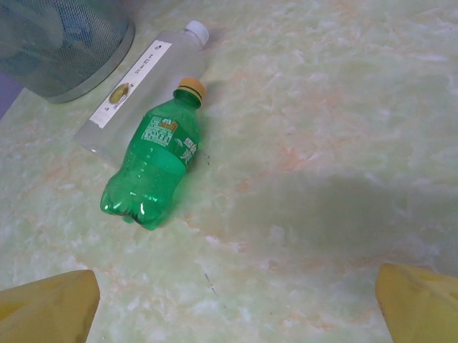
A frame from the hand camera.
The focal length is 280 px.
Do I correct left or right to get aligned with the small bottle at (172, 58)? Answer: Left.
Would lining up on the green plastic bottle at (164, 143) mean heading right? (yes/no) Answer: No.
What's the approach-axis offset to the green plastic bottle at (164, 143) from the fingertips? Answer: 17.1 cm.
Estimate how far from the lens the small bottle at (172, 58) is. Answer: 31.4 cm.
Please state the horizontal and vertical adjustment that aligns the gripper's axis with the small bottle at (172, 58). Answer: Left 6.8 cm, up 5.7 cm.
